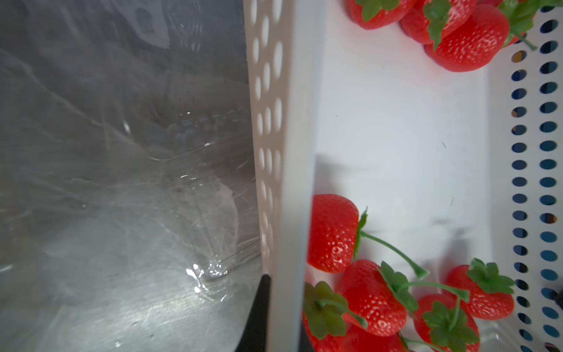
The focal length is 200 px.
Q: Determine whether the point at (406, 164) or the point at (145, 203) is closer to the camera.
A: Pretty sure it's the point at (145, 203).
